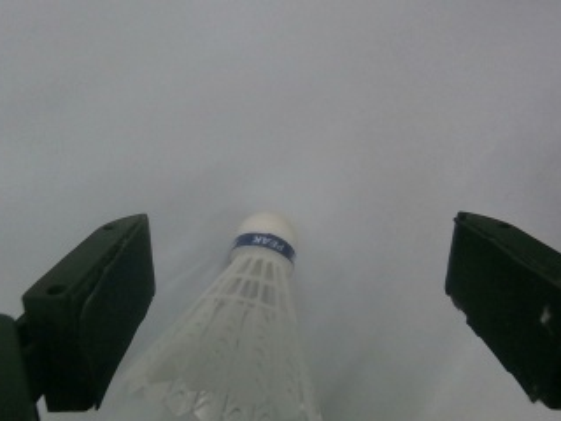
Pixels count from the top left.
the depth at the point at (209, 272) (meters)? It's roughly 0.162 meters from the lens.
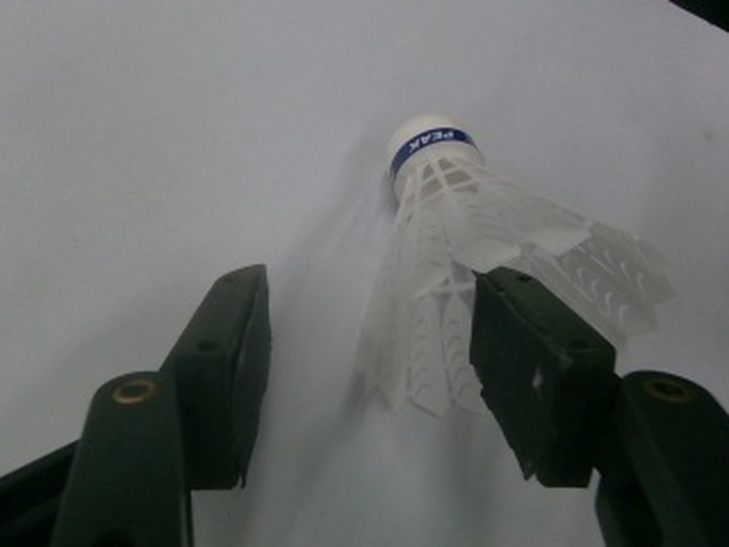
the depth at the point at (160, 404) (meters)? It's roughly 0.064 meters from the lens.
